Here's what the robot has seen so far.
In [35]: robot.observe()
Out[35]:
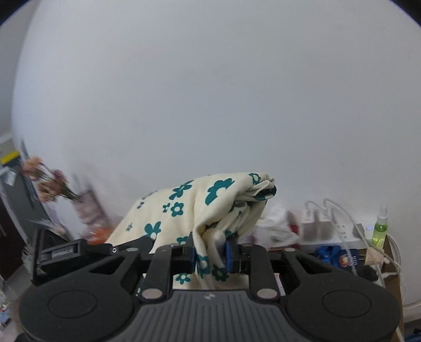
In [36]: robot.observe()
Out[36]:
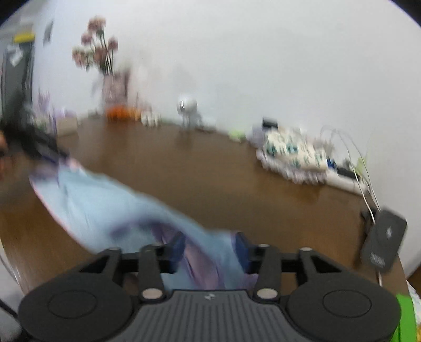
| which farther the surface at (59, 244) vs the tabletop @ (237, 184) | The tabletop @ (237, 184). |
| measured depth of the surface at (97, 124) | 26.9 in. |
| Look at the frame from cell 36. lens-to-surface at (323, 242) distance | 10.9 in. |
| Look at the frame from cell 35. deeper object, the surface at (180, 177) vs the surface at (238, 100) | The surface at (180, 177). |
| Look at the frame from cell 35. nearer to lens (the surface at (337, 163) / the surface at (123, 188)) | The surface at (337, 163). |
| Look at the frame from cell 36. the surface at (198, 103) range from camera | 31.2 in. |
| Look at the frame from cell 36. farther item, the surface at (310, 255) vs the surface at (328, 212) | The surface at (328, 212). |
